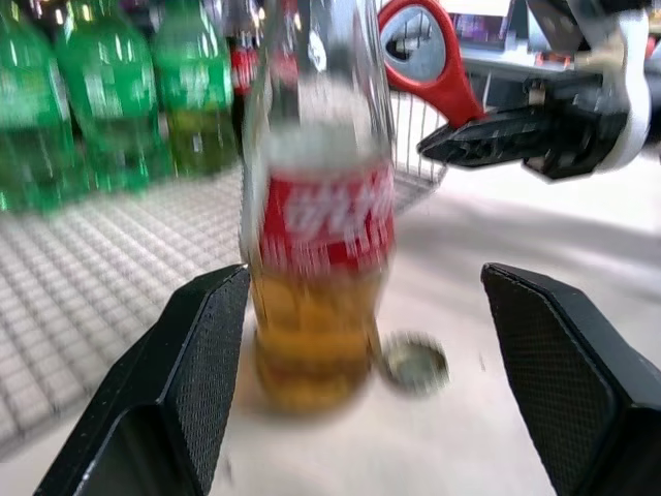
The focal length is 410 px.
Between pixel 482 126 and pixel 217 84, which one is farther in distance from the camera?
pixel 217 84

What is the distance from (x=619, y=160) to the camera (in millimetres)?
234

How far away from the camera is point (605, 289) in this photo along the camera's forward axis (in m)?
0.234

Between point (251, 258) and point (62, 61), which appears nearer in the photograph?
point (251, 258)

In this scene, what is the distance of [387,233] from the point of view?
0.138 m

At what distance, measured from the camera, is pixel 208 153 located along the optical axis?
0.352 m

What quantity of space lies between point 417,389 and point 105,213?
10.21 inches

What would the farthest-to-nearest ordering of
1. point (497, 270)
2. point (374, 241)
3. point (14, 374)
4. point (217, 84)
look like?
1. point (217, 84)
2. point (14, 374)
3. point (374, 241)
4. point (497, 270)

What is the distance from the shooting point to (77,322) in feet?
0.660

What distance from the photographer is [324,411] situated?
0.165 m

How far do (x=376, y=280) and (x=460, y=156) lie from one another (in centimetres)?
12.9

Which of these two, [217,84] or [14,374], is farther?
[217,84]

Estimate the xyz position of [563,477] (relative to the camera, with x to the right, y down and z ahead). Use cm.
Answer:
(3.8, 3.8, 6.7)

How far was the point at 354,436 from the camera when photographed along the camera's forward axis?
0.510 feet

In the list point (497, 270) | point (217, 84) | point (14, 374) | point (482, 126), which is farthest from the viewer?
point (217, 84)

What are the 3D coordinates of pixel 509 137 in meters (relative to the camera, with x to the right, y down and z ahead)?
(0.100, -0.063, 0.230)

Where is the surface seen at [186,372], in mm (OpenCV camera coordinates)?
(-23, 19, 62)

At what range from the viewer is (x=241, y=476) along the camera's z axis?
140mm

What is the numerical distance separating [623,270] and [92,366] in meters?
0.298

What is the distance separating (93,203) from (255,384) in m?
0.231

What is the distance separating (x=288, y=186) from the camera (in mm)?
118

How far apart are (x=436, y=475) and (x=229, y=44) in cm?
34.4
